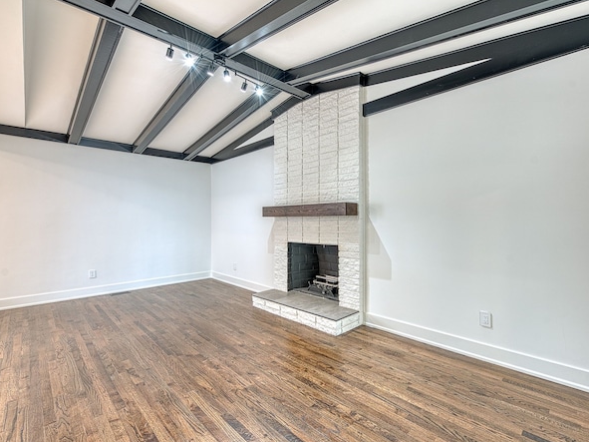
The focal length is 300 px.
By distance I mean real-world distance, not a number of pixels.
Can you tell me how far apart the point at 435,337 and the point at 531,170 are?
1.73 meters

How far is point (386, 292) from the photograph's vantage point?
3356 millimetres

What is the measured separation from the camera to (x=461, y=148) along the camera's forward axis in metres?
2.80

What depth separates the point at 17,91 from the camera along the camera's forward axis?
3.31 metres

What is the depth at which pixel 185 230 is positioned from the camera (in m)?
6.00

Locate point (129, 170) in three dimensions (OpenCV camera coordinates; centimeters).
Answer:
(-292, -90, 529)

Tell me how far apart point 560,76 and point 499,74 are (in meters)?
0.41

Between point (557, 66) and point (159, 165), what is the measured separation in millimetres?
5667

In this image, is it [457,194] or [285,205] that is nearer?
[457,194]

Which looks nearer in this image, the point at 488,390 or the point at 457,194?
the point at 488,390

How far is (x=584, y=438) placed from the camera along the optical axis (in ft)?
5.65

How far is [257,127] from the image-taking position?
197 inches

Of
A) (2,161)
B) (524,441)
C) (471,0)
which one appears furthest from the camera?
(2,161)

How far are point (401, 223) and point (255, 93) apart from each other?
2.41 m

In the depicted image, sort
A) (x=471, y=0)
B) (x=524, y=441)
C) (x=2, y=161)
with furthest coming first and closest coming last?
1. (x=2, y=161)
2. (x=471, y=0)
3. (x=524, y=441)

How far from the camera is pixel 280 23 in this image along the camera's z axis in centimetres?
239

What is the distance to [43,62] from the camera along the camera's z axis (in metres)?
3.00

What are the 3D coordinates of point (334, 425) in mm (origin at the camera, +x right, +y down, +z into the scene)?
(244, 1249, 1831)

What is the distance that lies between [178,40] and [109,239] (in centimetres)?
377

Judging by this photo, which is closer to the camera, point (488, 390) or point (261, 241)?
point (488, 390)

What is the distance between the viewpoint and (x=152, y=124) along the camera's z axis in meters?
4.41

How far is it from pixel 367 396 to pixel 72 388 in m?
2.18

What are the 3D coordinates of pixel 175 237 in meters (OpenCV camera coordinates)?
(-2.32, 0.33, 5.87)
